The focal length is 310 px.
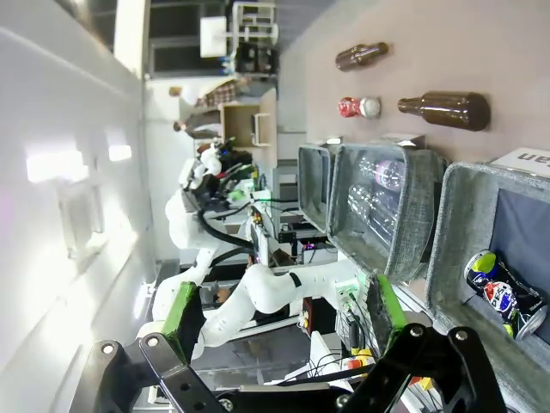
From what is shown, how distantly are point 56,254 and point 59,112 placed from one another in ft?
4.048

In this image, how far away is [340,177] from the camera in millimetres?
705

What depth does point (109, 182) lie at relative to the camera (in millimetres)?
3441

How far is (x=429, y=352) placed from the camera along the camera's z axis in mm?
89

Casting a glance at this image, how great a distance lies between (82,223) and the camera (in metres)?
2.640

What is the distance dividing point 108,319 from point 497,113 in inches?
140.58

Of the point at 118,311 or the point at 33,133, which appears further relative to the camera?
the point at 118,311

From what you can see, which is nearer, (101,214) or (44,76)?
(44,76)

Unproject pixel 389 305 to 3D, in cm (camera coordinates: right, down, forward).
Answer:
(4.5, 3.7, 11.4)

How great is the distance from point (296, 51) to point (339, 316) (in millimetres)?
3870

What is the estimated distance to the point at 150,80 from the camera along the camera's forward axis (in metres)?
4.844

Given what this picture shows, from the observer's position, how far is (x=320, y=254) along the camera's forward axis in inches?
103.97

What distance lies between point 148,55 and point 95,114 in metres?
2.422

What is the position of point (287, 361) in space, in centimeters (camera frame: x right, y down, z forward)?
(18.8, 236.0, 458.0)

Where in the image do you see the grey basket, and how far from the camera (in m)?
(464, 216), 0.388 m

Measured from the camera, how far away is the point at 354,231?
0.726 m

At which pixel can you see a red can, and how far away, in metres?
[360, 107], 0.637 metres

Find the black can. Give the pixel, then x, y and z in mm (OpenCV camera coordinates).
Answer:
[503, 288], at (275, 91, 299)

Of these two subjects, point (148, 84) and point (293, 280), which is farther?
point (148, 84)

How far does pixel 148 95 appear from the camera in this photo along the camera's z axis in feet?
16.105
